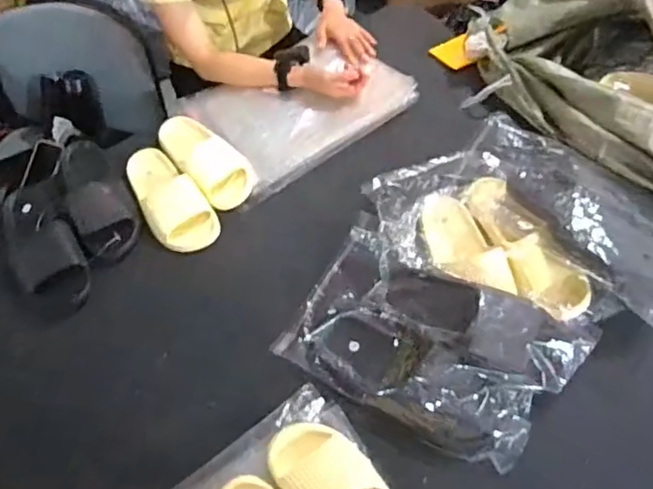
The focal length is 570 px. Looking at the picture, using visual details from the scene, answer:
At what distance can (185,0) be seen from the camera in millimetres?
1146

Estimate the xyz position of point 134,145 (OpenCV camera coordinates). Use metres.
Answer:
(-0.374, -0.194, 1.103)

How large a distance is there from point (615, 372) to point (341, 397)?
14.76 inches

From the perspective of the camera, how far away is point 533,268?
0.85m

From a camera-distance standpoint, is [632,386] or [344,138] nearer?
[632,386]

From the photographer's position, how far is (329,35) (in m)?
1.18

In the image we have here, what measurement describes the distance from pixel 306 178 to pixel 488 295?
0.40 meters

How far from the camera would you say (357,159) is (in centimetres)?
102.3

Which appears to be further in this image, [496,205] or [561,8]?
[561,8]

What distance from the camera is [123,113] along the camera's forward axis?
143.7 cm

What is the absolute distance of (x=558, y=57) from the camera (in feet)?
3.81

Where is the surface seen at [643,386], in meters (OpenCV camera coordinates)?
(0.426, 0.191, 0.766)

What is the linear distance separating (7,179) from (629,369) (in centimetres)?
146.5

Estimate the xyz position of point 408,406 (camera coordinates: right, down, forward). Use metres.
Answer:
(0.110, 0.218, 0.765)

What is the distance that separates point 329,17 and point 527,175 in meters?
0.57

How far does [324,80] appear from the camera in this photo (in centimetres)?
106.2

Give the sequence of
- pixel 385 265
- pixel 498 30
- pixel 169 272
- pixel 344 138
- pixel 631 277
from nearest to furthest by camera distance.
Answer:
1. pixel 631 277
2. pixel 385 265
3. pixel 169 272
4. pixel 344 138
5. pixel 498 30

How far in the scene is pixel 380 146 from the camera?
1048 millimetres

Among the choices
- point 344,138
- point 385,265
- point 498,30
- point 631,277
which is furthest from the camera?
point 498,30

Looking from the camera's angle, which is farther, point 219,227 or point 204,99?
point 204,99

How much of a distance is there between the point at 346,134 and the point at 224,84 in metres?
0.30

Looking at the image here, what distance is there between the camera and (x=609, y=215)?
80.5 centimetres

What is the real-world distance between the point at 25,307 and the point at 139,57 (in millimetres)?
701
